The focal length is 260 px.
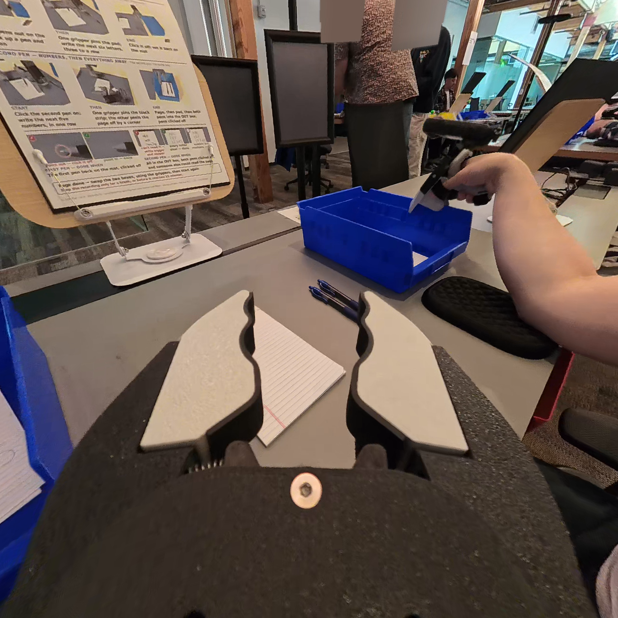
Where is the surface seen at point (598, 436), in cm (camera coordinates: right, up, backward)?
(41.5, -18.3, -37.1)

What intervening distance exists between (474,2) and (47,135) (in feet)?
22.971

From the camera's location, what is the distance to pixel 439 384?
7.7 cm

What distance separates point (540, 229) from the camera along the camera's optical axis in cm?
35.9

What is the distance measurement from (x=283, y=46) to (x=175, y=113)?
25.02 inches

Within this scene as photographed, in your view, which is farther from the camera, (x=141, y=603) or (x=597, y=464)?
(x=597, y=464)

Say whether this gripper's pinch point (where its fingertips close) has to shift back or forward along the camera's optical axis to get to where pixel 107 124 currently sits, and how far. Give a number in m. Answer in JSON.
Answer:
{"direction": "forward", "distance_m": 0.261}

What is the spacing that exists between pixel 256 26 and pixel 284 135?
477.5cm

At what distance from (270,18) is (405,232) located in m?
5.591

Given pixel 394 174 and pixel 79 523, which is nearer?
pixel 79 523

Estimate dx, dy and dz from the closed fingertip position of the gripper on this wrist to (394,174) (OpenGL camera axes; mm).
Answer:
(475, 732, -1287)

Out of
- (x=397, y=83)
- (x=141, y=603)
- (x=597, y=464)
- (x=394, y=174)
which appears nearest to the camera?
(x=141, y=603)

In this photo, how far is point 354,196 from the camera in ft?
2.152

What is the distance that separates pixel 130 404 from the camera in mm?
69

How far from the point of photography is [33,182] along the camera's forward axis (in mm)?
369

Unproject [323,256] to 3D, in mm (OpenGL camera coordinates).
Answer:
(33, 117, -580)

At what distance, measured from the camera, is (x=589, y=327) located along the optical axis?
0.307 m

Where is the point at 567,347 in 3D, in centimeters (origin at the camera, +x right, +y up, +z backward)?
(33.5, -5.0, -33.7)

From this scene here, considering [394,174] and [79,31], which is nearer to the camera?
[79,31]

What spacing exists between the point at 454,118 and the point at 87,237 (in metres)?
4.917

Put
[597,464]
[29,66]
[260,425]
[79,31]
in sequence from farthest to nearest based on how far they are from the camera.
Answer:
1. [597,464]
2. [79,31]
3. [29,66]
4. [260,425]

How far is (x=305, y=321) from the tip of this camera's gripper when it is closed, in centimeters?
26.4

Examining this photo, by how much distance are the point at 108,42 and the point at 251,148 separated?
81.9cm

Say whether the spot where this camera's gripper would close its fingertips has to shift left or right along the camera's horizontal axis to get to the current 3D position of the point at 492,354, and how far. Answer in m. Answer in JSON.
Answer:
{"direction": "right", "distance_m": 0.249}

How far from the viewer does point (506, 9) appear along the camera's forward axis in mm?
4671

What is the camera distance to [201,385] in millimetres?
75

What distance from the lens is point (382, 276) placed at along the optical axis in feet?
1.546
